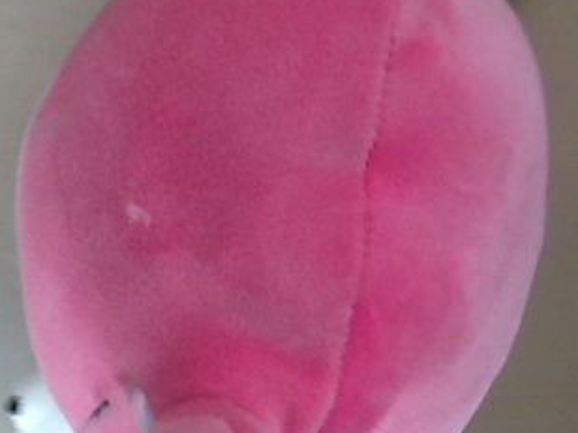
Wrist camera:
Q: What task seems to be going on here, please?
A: The camera seems to be up close to a soft plush item, perhaps to pick it up, though the exact task isn't clear.
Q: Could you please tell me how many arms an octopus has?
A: An octopus has eight arms.
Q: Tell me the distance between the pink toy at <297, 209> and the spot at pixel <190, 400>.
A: 42 millimetres.
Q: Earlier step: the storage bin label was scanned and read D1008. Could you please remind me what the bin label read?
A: It read D1008.
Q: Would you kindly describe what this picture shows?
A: It shows a close-up of a rounded, fuzzy pink plush item with a stitched seam, with a small white object with a black spot at the lower left and a plain greyish background.
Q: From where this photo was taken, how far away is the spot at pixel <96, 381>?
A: 146 millimetres.
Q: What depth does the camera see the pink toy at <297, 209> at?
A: 140 millimetres.
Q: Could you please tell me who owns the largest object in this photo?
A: Sorry, the photo can't show that.
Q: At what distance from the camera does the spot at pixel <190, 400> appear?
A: 135 millimetres.
